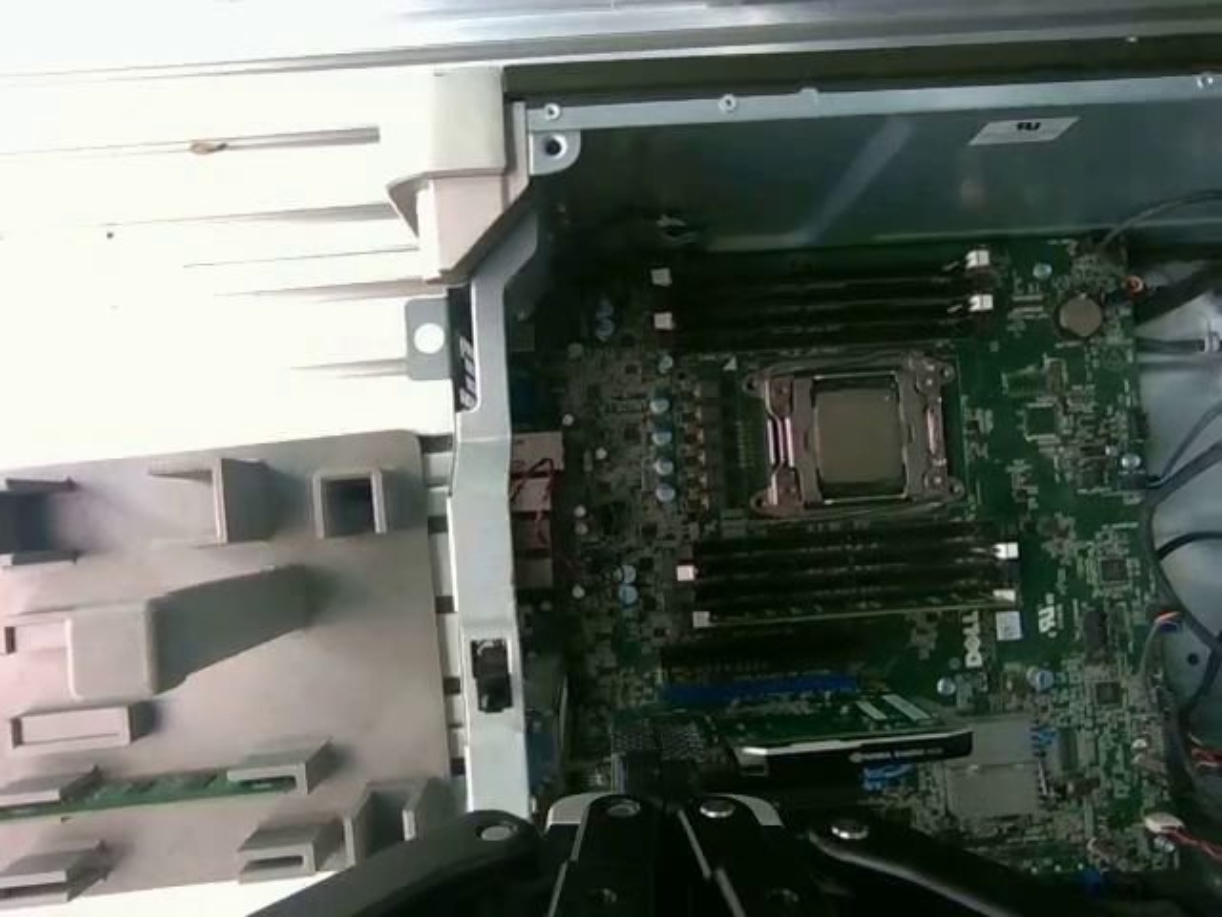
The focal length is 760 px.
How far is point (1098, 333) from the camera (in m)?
0.36
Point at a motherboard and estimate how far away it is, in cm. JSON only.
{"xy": [1070, 497], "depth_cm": 36.2}
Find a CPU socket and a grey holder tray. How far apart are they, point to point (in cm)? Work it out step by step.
CPU socket: at (850, 436), depth: about 35.4 cm
Grey holder tray: at (365, 633), depth: about 36.4 cm
Offset across the image: about 24.9 cm
Depth offset = 36.4 - 35.4 = 1.0 cm
Total distance = sqrt(offset across the image^2 + depth offset^2) = sqrt(24.9^2 + 1.0^2) = 24.9 cm
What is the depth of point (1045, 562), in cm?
36.0
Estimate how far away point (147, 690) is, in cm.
22.6
